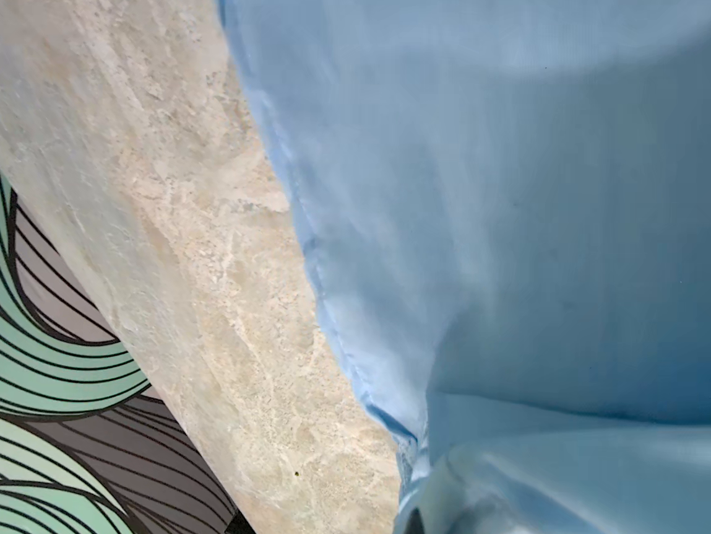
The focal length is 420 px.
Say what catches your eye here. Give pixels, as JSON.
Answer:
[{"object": "light-blue shirt", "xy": [681, 228]}]

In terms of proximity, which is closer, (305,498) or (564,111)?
(564,111)

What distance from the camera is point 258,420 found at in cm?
27.9

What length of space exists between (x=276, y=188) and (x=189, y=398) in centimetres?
21.2

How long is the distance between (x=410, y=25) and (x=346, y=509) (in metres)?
0.284

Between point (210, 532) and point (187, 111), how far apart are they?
0.453 meters

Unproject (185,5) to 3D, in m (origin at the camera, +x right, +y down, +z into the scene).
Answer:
(-0.048, -0.072, 0.137)

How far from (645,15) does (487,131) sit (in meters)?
0.037

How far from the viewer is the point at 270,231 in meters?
0.172

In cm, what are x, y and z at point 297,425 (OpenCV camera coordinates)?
(-3.2, 8.9, 25.4)

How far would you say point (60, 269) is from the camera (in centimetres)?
34.4

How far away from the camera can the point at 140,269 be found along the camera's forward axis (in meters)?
0.245

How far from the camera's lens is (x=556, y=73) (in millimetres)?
84

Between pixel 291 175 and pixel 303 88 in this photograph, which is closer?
pixel 303 88

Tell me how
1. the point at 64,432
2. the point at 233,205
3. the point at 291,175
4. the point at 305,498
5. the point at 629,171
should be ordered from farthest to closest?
the point at 64,432
the point at 305,498
the point at 233,205
the point at 291,175
the point at 629,171

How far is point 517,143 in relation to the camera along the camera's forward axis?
0.314ft

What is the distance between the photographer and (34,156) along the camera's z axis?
23.5 centimetres

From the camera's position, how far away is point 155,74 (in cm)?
16.0
